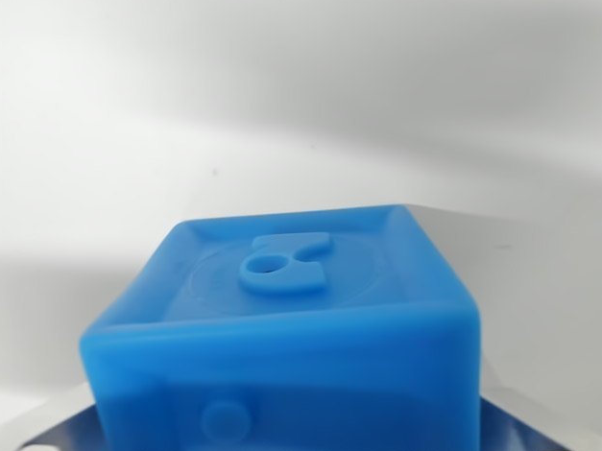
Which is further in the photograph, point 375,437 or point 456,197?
point 456,197

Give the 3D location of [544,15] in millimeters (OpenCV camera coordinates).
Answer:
(48, -41, 95)

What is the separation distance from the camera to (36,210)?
108 mm

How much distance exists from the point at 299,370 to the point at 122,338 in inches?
1.01

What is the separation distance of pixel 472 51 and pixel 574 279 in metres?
0.06

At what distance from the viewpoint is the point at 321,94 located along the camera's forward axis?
10.0cm

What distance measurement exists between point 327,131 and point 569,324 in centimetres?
7.4

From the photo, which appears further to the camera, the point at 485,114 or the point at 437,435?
the point at 485,114

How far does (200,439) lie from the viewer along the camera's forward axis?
7.5cm

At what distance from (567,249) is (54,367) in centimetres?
12.4

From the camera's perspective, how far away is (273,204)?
0.11 meters

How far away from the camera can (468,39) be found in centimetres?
9.7

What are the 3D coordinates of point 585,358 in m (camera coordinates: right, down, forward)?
(0.069, 0.032, 0.118)

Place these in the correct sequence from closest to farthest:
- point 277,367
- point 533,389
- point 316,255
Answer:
1. point 277,367
2. point 316,255
3. point 533,389

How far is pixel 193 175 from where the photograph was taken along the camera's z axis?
0.10m

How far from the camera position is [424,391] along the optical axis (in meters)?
0.07

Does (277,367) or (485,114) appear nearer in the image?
(277,367)

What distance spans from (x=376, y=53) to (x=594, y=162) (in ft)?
0.17

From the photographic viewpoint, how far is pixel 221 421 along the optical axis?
0.07 m

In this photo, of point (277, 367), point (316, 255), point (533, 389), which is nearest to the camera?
point (277, 367)

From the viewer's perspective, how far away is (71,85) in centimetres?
10.0

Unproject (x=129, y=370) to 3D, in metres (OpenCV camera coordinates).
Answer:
(-0.025, 0.021, 0.071)
